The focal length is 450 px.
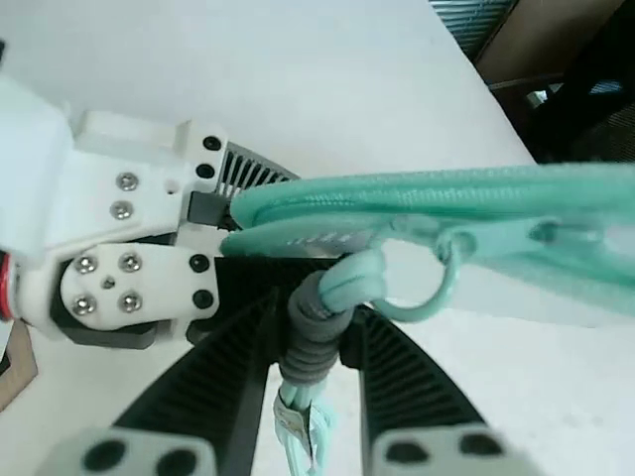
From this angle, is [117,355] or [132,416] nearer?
[132,416]

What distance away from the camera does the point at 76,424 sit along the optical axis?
0.27m

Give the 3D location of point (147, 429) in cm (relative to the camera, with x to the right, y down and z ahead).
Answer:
(-2.9, 3.5, 8.0)

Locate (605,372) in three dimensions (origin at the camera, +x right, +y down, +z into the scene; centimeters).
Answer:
(28.2, 13.5, 43.2)

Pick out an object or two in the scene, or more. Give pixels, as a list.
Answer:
- grey-and-teal zipper pull cord (316, 328)

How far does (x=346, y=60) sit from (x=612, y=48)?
489 mm

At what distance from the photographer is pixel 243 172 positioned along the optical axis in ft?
0.64

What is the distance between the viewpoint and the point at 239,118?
40.2 centimetres

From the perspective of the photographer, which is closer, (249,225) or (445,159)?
(249,225)

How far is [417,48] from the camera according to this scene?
1.728ft

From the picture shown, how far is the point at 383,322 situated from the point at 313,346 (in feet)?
0.07

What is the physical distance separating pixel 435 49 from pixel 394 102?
0.12 metres

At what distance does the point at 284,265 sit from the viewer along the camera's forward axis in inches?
6.63

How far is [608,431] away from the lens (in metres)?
0.41

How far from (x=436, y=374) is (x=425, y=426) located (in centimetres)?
1.8

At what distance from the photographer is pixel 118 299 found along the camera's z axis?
0.463 ft

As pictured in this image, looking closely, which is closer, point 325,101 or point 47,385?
point 47,385

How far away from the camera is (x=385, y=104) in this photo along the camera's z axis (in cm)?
47.4
